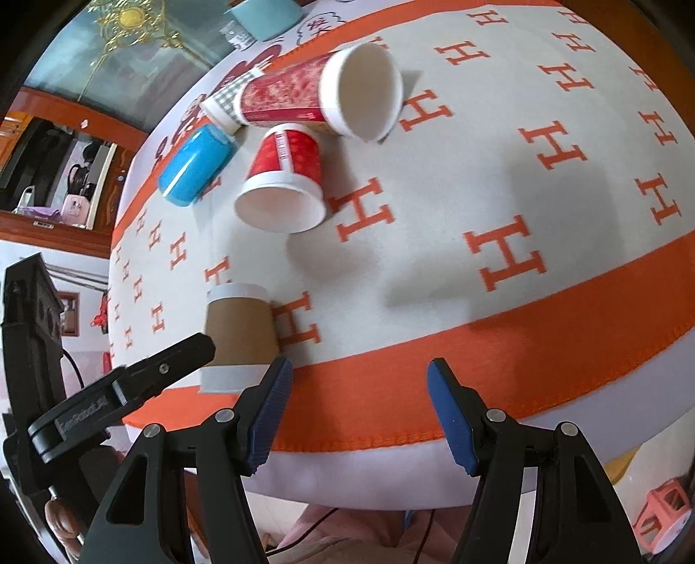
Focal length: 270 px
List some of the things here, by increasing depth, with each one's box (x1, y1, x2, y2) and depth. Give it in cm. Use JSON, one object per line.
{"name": "large red paper cup", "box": [233, 43, 403, 141], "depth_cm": 16.1}
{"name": "small red paper cup", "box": [235, 123, 327, 234], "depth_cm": 18.4}
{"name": "brown paper cup", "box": [200, 282, 279, 393], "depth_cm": 18.8}
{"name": "blue plastic cup", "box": [158, 124, 237, 207], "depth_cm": 25.9}

